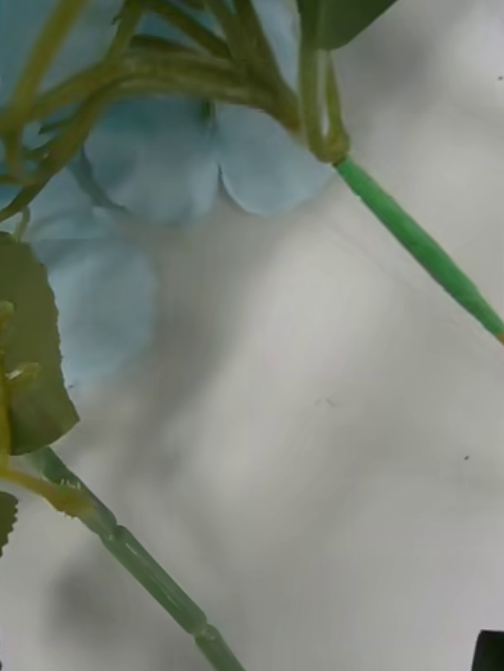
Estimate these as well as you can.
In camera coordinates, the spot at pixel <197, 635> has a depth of 5.3 inches.
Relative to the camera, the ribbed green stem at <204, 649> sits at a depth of 5.3 inches.
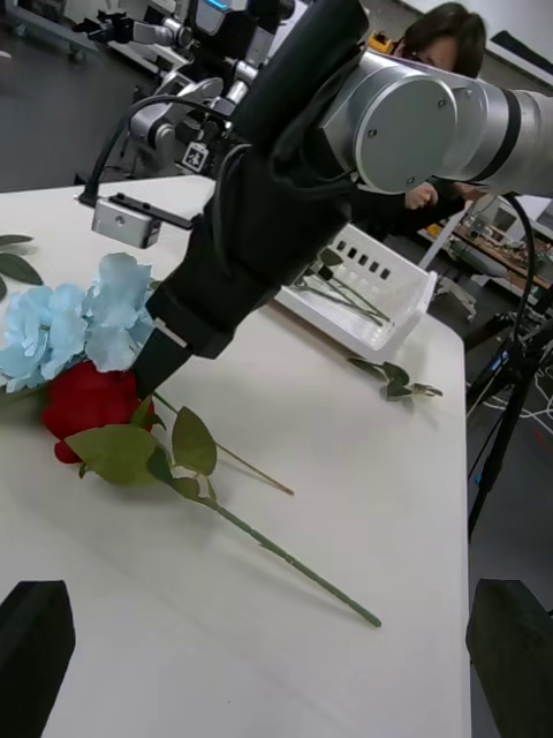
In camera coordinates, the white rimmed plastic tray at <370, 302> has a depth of 34.6 inches.
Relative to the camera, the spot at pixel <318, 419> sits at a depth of 21.1 inches.
